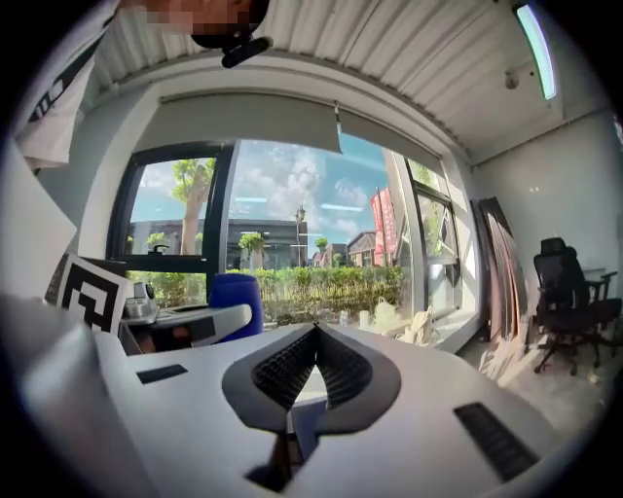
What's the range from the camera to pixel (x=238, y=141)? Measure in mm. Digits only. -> 866
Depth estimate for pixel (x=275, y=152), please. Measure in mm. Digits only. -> 1007
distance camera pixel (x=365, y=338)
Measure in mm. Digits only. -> 81
